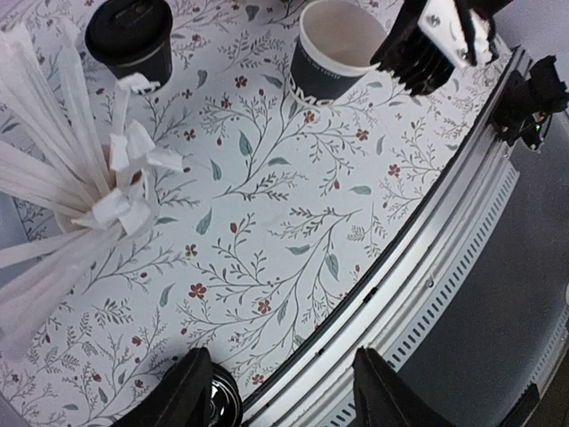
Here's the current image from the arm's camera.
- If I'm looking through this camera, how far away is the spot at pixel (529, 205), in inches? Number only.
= 16.9
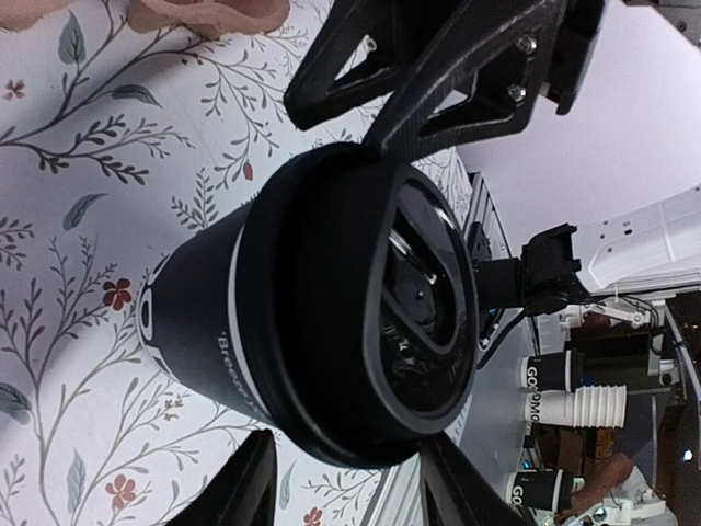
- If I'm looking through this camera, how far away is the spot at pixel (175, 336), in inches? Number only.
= 4.3
